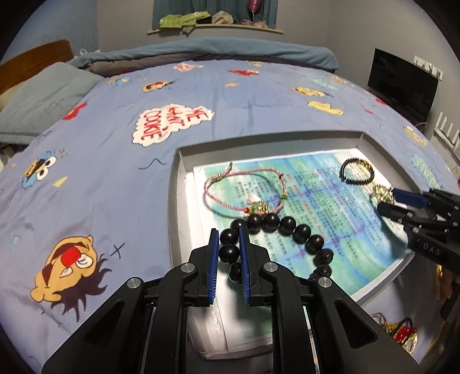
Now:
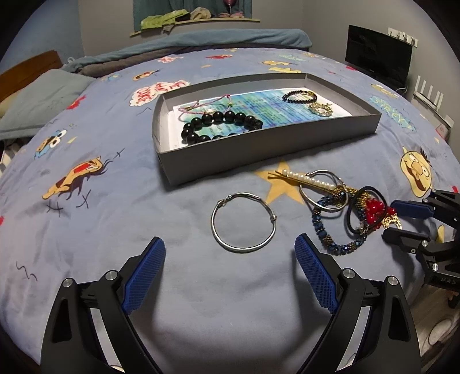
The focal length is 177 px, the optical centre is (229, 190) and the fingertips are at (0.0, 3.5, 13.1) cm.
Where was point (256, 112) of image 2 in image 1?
[314, 206]
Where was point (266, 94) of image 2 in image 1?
[319, 162]
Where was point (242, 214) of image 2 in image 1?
out of view
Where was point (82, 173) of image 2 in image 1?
[73, 275]
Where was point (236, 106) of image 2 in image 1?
[286, 188]
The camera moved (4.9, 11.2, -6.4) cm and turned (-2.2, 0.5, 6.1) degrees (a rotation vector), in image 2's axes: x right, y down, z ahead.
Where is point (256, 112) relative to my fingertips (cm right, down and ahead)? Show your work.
In image 1: (314, 206)
Lens distortion: too large to triangulate
Depth by eye ~ 23.3 cm
Right of the camera ~ 3.7 cm
Down from the camera ~ -11.1 cm
Offset = (right, down, depth) - fingertips = (3.7, -11.1, 23.3) - (0.0, 3.5, 13.1) = (3.7, -14.6, 10.2) cm
Would the fingertips close on that exact spot? no
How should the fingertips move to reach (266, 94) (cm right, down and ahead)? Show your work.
In image 1: (319, 162)
Lens distortion: too large to triangulate
Depth by eye ~ 27.9 cm
Right of the camera ~ 6.5 cm
Down from the camera ~ -17.0 cm
Offset = (right, down, depth) - fingertips = (6.5, -17.0, 27.9) - (0.0, 3.5, 13.1) = (6.5, -20.5, 14.8) cm
Would the fingertips close on that exact spot? no
